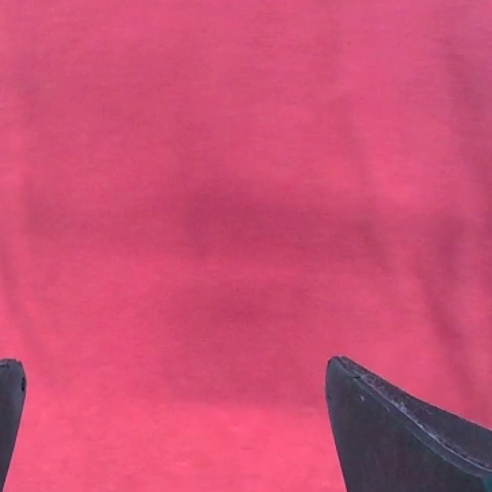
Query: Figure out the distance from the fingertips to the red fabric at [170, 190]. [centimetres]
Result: ~9 centimeters
